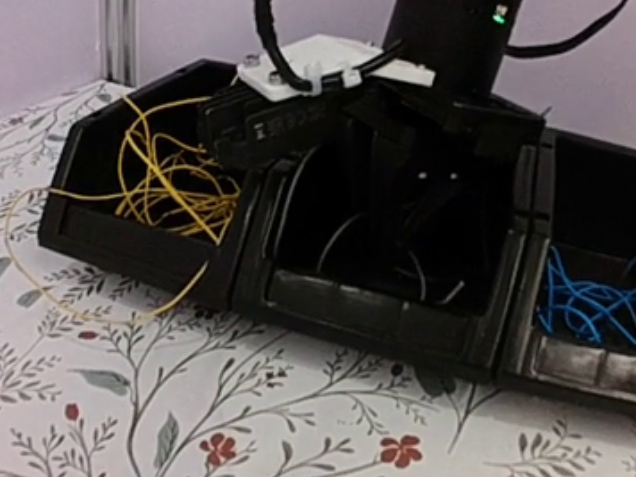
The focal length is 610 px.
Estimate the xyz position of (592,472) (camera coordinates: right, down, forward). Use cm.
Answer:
(11.6, 10.4, 23.3)

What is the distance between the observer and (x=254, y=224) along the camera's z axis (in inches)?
10.90

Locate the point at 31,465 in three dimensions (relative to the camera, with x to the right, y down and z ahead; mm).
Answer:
(-120, 93, 222)

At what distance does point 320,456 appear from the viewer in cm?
24.2

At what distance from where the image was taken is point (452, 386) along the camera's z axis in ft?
0.91

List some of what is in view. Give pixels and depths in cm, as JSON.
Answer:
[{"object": "black three-compartment tray", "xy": [368, 317], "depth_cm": 26.5}]

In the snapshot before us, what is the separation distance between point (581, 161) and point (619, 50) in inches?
5.34

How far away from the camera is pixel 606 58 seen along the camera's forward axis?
0.42 metres

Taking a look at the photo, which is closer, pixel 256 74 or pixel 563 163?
pixel 256 74

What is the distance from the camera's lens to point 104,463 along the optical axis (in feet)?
0.75

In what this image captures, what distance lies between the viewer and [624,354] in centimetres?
23.3

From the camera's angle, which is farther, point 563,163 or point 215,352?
point 563,163

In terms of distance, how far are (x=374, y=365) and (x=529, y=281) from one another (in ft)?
0.29

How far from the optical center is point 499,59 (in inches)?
10.04

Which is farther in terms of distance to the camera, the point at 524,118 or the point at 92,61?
the point at 92,61

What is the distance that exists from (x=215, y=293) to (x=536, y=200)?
15.6 cm

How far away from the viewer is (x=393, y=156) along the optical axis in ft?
0.88

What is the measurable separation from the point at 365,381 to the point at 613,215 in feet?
0.66
